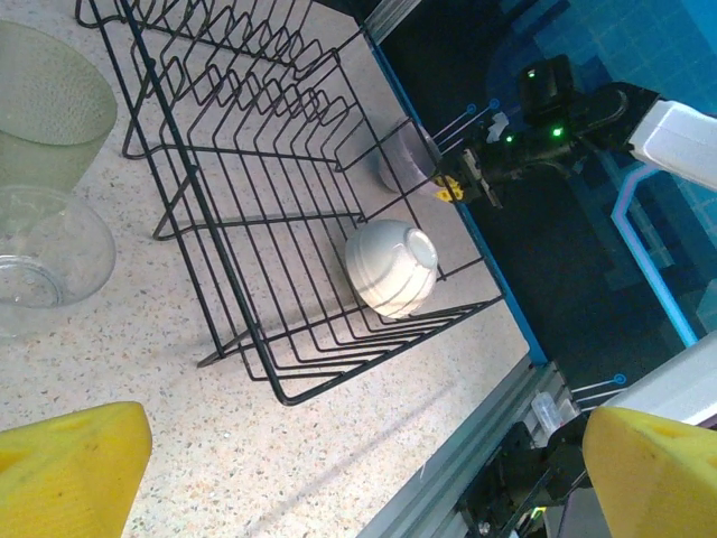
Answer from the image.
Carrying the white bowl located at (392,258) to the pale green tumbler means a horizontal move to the left in the frame.
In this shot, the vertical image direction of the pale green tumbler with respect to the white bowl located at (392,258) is up.
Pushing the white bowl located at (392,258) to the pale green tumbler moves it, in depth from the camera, closer
